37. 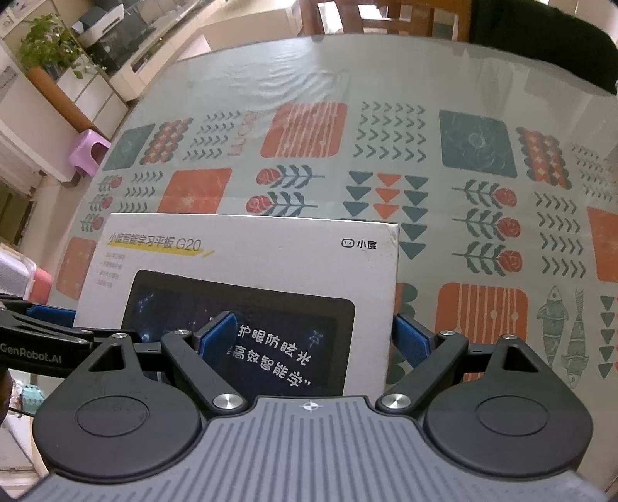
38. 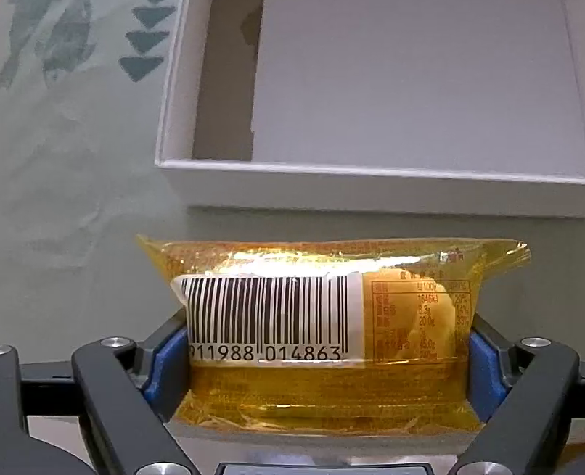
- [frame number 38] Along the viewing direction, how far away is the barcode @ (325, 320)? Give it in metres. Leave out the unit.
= 0.121
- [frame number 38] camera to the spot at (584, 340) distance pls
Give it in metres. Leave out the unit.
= 0.289
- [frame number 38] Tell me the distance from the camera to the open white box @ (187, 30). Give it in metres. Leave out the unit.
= 0.267
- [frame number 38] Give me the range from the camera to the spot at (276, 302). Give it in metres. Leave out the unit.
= 0.122
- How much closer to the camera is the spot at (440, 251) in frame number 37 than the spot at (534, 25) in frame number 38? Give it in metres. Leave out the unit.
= 0.058
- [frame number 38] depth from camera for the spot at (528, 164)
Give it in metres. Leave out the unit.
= 0.303
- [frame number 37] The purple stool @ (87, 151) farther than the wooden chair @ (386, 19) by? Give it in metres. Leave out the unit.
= 1.037
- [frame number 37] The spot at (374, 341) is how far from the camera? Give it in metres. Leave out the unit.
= 0.123
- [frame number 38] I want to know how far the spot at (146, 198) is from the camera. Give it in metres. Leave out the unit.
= 0.309
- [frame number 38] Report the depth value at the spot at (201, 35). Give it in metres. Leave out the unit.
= 0.309
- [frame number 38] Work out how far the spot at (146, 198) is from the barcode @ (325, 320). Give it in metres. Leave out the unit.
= 0.213
